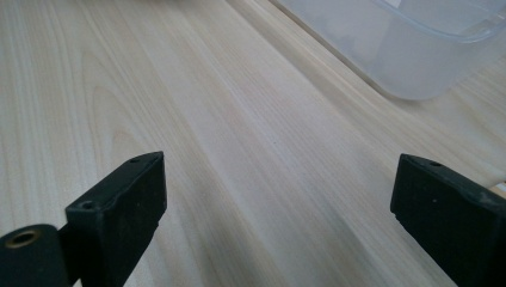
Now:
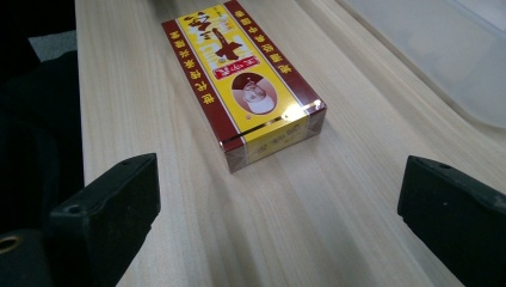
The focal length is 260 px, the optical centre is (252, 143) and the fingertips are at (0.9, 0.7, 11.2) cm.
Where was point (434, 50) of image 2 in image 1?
[349, 33]
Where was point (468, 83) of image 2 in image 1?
[379, 60]
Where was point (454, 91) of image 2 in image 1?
[370, 70]
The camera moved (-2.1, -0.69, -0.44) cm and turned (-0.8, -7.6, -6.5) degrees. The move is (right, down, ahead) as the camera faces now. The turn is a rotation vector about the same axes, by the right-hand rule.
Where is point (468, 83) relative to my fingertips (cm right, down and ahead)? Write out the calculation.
Same point in image 1: (379, 60)
Lens distortion: small
Without the rotation = (379, 60) rotated by (0.8, 7.6, 6.5) degrees = (436, 67)
Disparity in x = 436 - 468 = -32 px
Pixels from centre = 436 - 252 = 184 px
Depth = (focal length × move right - pixels from centre × move ahead) / disparity = (260 × (-2.1) - 184 × (-0.44)) / (-32) = (-546 - (-80.96)) / (-32) = -465.04 / (-32) = 14.5 cm
Right of the camera ≈ 12.2 cm
Down from the camera ≈ -3.4 cm
From the fingertips = (right, down, depth) - fingertips = (12.2, -3.4, 14.5) - (0.9, 0.7, 11.2) = (11.3, -4.1, 3.3) cm
Is that point where the fingertips would close? no
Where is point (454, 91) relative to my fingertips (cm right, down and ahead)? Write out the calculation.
Same point in image 1: (370, 70)
Lens distortion: small
Without the rotation = (370, 70) rotated by (0.8, 7.6, 6.5) degrees = (424, 77)
Disparity in x = 424 - 454 = -30 px
Pixels from centre = 424 - 252 = 172 px
Depth = (focal length × move right - pixels from centre × move ahead) / disparity = (260 × (-2.1) - 172 × (-0.44)) / (-30) = (-546 - (-75.68)) / (-30) = -470.32 / (-30) = 15.7 cm
Right of the camera = (x - centre x) × depth / focal length = (454 - 252) × 15.7 / 260 = 12.2 cm
Down from the camera = (y - centre y) × depth / focal length = (91 - 143) × 15.7 / 260 = -3.1 cm
From the fingertips = (right, down, depth) - fingertips = (12.2, -3.1, 15.7) - (0.9, 0.7, 11.2) = (11.3, -3.8, 4.5) cm
Is that point where the fingertips would close? no
